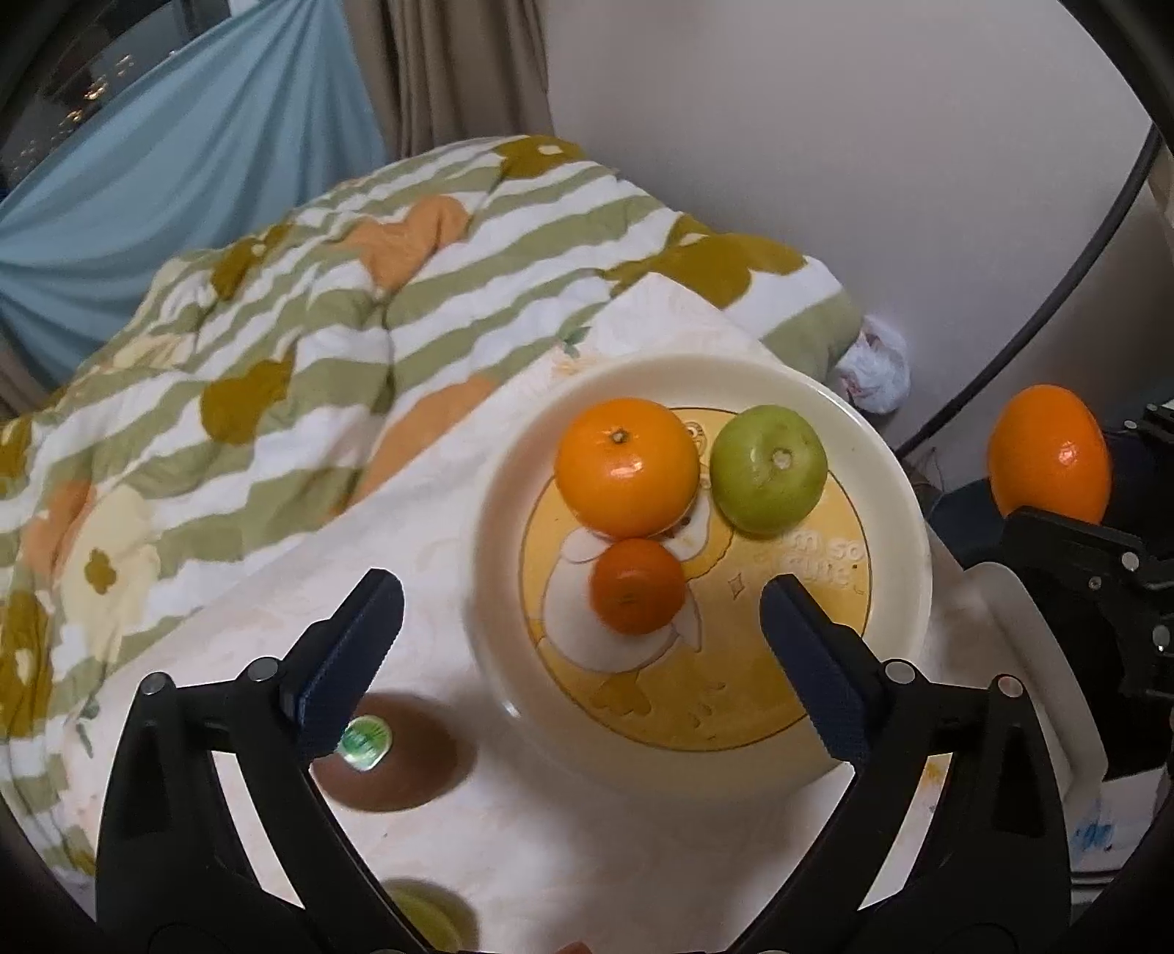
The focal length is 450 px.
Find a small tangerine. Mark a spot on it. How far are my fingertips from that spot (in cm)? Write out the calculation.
Where the fingertips would meet: pixel (583, 567), depth ≈ 13.1 cm
Small tangerine: pixel (637, 596), depth ≈ 15.4 cm
Ahead = object depth - fingertip depth = 15.4 - 13.1 = 2.3 cm
Right of the fingertips ≈ 1.9 cm
Down from the fingertips ≈ 1.7 cm
Straight-line distance = √(ahead² + right² + down²) = √(2.3² + 1.9² + 1.7²) = 3.4 cm
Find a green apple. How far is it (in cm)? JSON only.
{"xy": [770, 469], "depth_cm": 16.0}
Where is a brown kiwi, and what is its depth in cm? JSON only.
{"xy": [389, 752], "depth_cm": 12.2}
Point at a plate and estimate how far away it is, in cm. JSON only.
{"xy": [899, 514], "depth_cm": 16.8}
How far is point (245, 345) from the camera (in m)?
0.56
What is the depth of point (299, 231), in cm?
68.2
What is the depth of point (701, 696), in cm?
15.7
